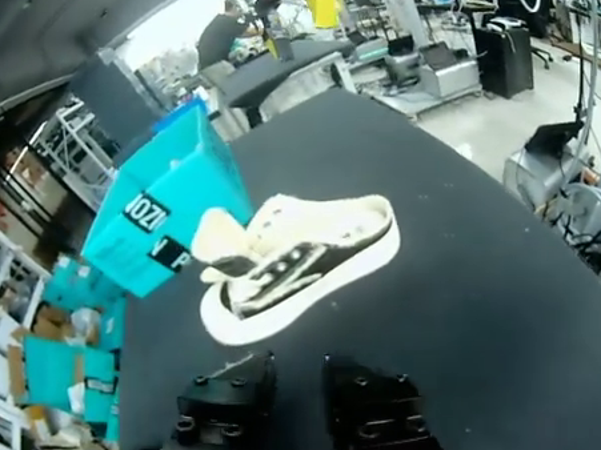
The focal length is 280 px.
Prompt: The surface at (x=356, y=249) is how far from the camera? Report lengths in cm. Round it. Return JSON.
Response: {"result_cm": 29}

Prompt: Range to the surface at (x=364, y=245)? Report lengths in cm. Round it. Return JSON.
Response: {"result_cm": 29}

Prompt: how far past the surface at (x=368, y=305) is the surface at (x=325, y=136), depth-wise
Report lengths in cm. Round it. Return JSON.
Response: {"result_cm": 29}

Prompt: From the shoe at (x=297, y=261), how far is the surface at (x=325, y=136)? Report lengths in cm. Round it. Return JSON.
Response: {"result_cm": 39}

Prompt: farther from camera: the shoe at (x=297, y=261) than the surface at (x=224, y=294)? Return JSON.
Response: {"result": false}

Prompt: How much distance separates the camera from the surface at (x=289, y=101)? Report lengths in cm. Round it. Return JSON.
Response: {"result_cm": 311}

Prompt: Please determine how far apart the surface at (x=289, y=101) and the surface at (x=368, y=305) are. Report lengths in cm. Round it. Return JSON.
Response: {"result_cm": 322}

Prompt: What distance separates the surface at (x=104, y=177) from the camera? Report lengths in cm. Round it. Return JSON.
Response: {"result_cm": 336}

